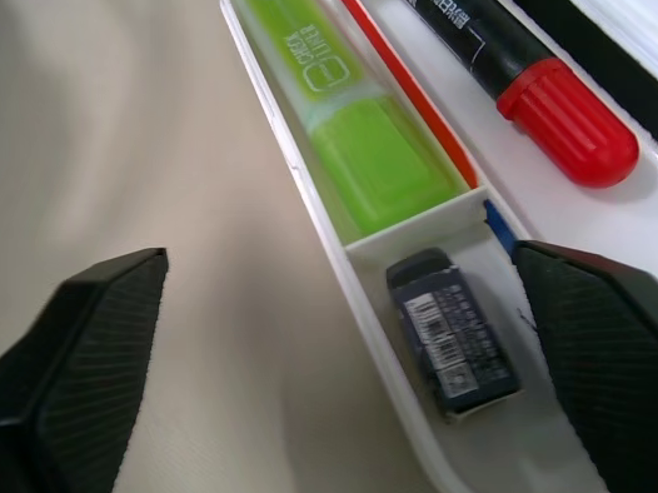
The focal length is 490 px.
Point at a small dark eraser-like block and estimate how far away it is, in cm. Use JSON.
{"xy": [453, 338], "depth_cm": 10.5}
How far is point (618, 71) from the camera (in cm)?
12.8
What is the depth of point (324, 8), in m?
0.172
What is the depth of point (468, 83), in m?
0.146
